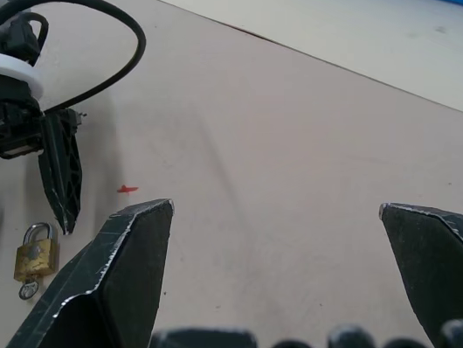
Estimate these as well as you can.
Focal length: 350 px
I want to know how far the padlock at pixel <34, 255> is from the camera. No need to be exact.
0.22m
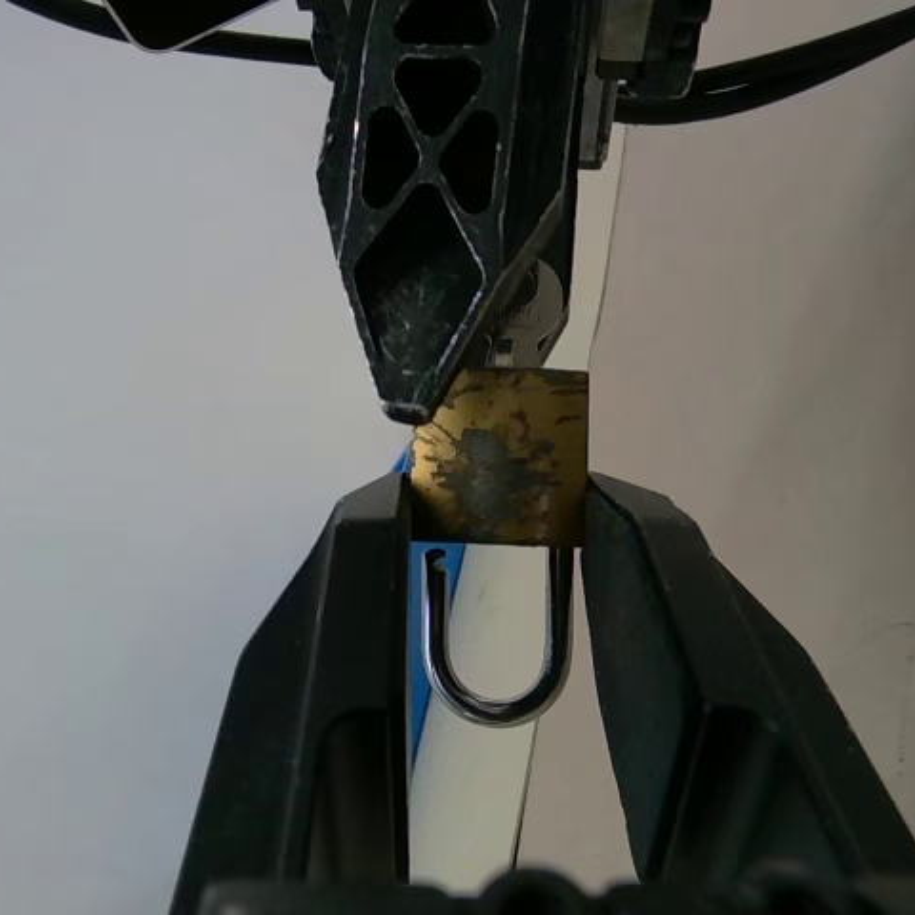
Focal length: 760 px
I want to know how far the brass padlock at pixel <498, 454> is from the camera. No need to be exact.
0.10m
